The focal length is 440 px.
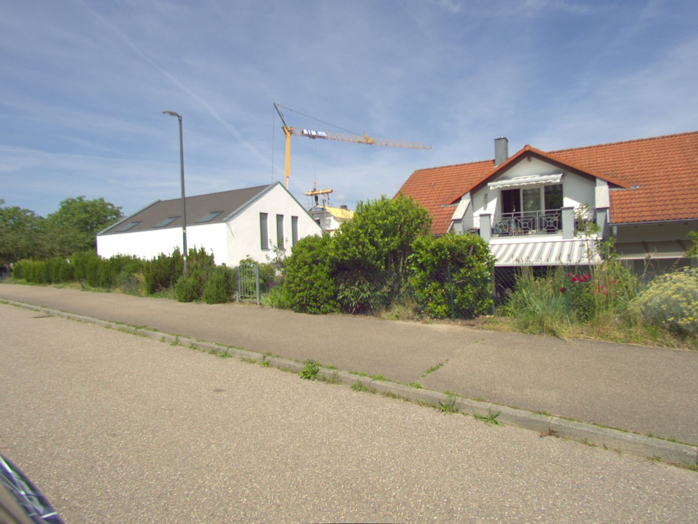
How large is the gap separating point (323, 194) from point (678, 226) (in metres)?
35.8

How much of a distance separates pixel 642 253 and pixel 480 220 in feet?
18.0

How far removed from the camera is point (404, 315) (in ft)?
30.6

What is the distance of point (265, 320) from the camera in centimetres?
996

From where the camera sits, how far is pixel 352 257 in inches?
386

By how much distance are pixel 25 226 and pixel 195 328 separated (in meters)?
42.8

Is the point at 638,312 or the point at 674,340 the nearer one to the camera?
the point at 674,340

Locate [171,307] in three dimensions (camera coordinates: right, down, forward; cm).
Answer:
(-546, 135, 1352)

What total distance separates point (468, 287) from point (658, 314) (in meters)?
3.09

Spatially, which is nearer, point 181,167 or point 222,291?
point 222,291

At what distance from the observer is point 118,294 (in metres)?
18.8

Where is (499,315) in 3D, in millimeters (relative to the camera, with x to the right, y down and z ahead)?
(3189, 1090, 9147)

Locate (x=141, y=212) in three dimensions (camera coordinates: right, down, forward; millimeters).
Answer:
(-15950, -3738, 33935)

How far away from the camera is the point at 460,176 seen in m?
21.1

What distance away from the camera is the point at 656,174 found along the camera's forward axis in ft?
50.9

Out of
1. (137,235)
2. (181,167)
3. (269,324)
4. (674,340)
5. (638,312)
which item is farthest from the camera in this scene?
(137,235)

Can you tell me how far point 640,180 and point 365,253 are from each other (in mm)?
11953

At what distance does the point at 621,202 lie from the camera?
14.4 meters

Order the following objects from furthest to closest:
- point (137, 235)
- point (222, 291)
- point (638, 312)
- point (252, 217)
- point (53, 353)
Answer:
point (137, 235) → point (252, 217) → point (222, 291) → point (53, 353) → point (638, 312)

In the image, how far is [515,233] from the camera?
16003 millimetres

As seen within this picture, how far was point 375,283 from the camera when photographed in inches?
385

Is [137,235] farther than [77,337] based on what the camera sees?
Yes

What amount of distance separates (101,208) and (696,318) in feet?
185
